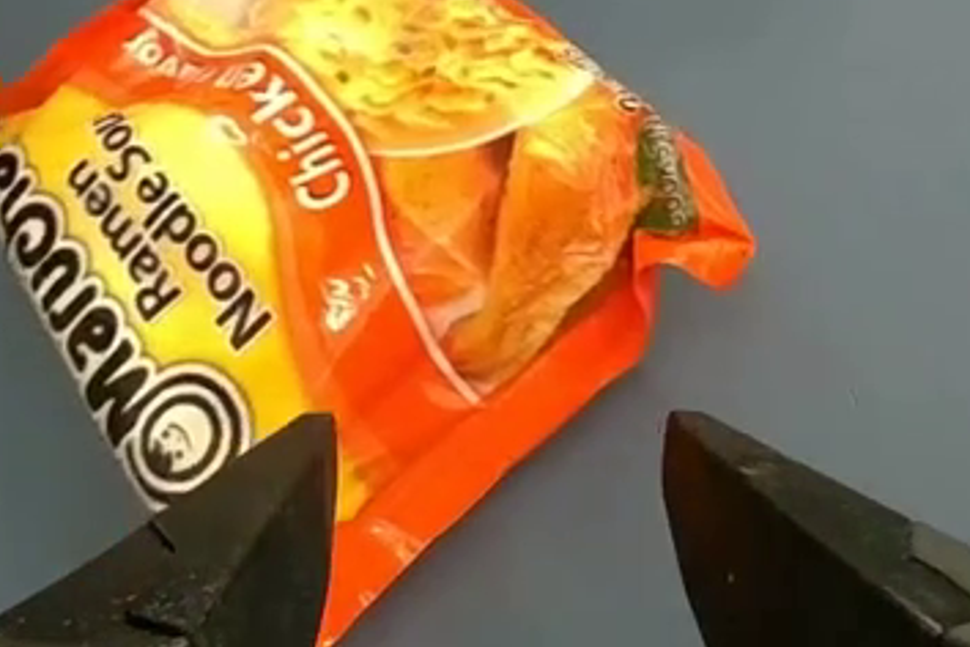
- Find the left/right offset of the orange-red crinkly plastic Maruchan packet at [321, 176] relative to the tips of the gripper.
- The sideways correction needed to align the end effector with the orange-red crinkly plastic Maruchan packet at [321, 176] is 2.9 cm to the left.
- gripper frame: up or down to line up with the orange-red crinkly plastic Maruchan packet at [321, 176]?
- To aim directly at the orange-red crinkly plastic Maruchan packet at [321, 176], the end effector must shift, in its own frame, up.
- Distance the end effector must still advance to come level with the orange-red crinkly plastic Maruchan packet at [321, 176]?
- To be level with the orange-red crinkly plastic Maruchan packet at [321, 176], the gripper must still advance 5.1 cm.
